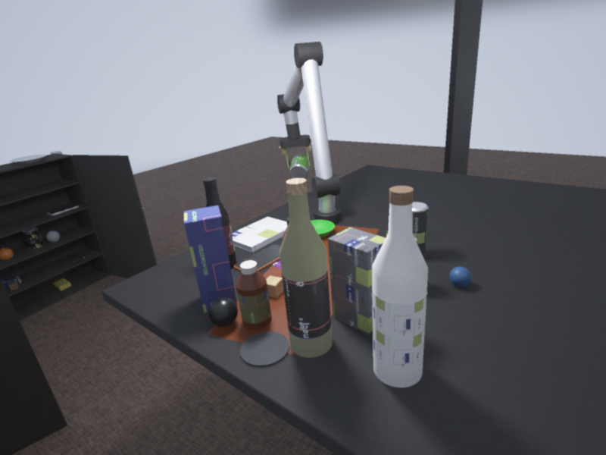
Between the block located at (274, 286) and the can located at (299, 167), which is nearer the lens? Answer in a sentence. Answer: Depth-wise, of the can located at (299, 167) and the block located at (274, 286), the nearer is the block.
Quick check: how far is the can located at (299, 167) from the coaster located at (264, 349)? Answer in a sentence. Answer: The can located at (299, 167) and the coaster located at (264, 349) are 35.4 in apart.
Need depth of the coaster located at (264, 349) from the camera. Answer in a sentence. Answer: Relative to the camera, the coaster located at (264, 349) sits at a depth of 26.2 in.
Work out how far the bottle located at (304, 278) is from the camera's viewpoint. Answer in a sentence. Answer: Relative to the camera, the bottle located at (304, 278) sits at a depth of 22.9 in.
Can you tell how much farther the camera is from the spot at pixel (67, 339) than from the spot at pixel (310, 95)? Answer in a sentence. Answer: Along the depth axis, the spot at pixel (67, 339) lies beyond the spot at pixel (310, 95) by 31.3 in.
